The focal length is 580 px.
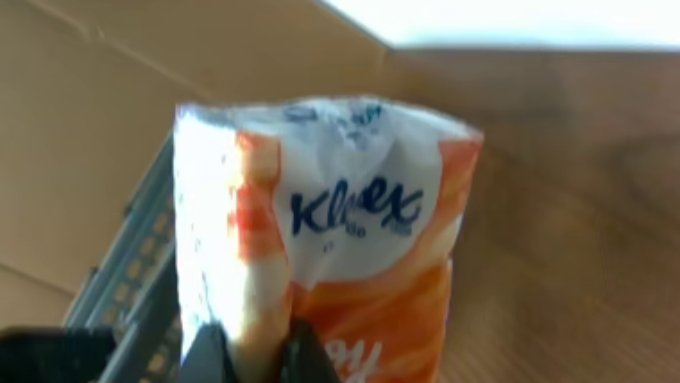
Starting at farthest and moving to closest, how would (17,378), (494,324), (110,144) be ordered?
(110,144), (494,324), (17,378)

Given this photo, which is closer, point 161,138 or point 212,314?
point 212,314

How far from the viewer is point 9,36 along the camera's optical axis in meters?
0.770

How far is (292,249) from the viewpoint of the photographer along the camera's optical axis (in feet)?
0.277

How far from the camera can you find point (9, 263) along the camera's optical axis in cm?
84.7

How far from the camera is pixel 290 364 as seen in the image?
80mm

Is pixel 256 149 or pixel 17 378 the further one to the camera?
pixel 17 378

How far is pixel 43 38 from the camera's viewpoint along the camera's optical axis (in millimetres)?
787

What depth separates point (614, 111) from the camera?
21.32 inches

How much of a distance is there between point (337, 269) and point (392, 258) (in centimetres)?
1.0

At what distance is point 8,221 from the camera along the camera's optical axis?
83.2cm

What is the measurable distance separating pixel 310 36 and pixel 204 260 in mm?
892

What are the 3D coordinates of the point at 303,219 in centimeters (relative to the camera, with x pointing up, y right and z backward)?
(-0.4, -0.5, -8.4)

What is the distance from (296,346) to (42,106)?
0.863 metres

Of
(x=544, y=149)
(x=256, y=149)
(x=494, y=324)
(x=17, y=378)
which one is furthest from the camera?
(x=544, y=149)

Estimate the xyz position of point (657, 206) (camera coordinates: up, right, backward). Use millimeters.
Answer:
(-10, 231, -470)

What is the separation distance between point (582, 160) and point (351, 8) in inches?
18.61

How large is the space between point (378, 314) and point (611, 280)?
42.5cm

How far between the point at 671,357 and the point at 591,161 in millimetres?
180

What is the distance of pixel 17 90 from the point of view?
0.791 meters

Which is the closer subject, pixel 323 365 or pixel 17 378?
pixel 323 365

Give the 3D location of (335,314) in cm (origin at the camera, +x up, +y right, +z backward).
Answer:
(-1.9, -0.1, -9.4)

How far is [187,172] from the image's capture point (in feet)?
0.313
